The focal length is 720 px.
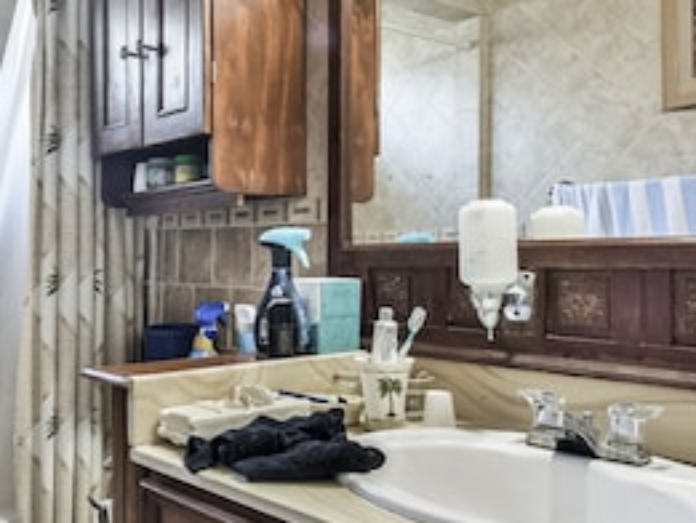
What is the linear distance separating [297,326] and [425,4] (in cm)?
72

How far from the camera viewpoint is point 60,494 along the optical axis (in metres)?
1.88

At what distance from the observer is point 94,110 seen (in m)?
1.96

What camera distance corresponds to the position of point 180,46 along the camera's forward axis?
167cm

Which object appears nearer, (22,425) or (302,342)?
(302,342)

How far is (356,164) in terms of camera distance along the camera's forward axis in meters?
1.67

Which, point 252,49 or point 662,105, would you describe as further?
point 252,49

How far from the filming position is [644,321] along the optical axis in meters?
1.26

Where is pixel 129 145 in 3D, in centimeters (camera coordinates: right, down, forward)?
(-58, -31, 183)

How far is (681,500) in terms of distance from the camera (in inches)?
38.3

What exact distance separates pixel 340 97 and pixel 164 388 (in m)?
0.82

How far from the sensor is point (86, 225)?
1.96m

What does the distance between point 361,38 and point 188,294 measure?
86 centimetres

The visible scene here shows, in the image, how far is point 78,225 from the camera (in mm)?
1949

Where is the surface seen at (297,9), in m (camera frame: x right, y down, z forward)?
(-0.14, -0.60, 1.75)

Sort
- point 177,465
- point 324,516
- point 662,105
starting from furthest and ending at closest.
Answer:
point 662,105 > point 177,465 > point 324,516

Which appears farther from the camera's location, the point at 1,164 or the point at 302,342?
the point at 1,164

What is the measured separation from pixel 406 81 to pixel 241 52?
380 millimetres

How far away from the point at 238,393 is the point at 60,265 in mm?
934

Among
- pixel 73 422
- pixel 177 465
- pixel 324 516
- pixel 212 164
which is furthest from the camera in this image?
pixel 73 422

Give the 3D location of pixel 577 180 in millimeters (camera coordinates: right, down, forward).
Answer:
(373, -139, 1355)

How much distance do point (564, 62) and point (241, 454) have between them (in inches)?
34.6

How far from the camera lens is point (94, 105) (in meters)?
1.96
